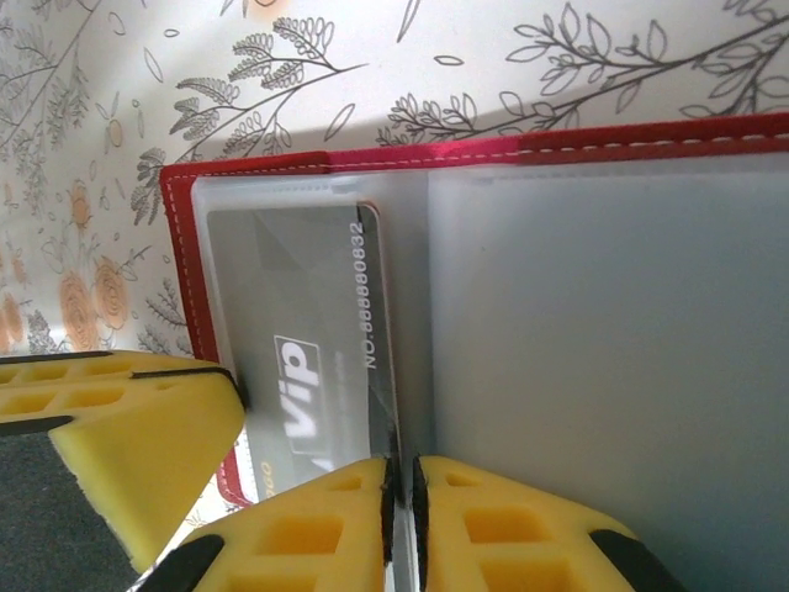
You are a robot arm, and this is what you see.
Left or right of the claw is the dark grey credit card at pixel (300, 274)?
left
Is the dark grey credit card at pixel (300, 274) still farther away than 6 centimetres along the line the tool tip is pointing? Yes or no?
no
